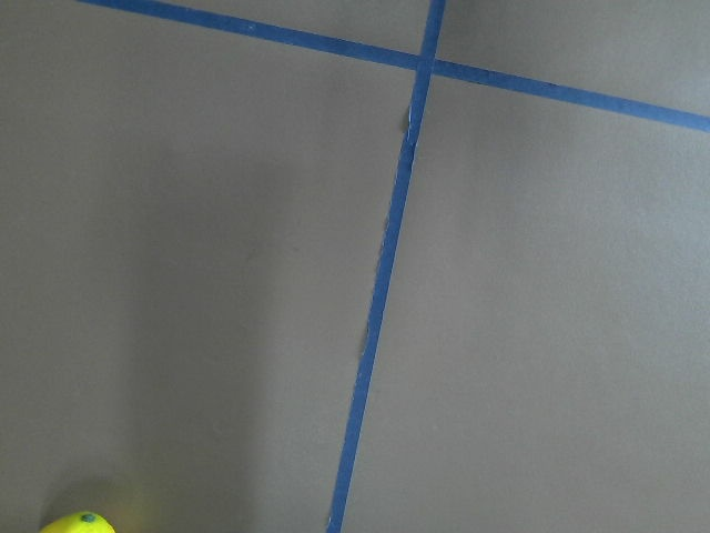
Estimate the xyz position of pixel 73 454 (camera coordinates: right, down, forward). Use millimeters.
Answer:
(-194, 130, 351)

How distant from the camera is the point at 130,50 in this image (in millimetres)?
336

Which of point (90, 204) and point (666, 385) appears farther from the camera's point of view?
point (666, 385)

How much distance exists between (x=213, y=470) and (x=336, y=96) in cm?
26.9

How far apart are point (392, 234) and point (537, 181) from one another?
0.11 meters

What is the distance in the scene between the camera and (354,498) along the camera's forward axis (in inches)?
14.17

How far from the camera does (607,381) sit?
362 millimetres

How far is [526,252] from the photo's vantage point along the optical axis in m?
0.35

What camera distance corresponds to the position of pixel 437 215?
35.0 cm

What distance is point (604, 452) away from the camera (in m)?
0.36

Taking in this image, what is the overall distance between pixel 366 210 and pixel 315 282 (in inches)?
2.37

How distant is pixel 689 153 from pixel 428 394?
246mm

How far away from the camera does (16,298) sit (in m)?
0.34

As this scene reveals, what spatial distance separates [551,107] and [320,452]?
0.29 m

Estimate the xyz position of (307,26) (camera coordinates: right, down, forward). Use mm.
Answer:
(-32, -158, 339)

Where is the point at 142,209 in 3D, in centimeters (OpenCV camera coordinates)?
(-14.3, -3.7, 34.3)

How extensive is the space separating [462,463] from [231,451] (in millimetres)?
161

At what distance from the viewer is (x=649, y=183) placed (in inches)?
13.96

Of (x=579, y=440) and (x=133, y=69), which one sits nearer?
(x=133, y=69)

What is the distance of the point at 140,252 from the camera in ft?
1.13
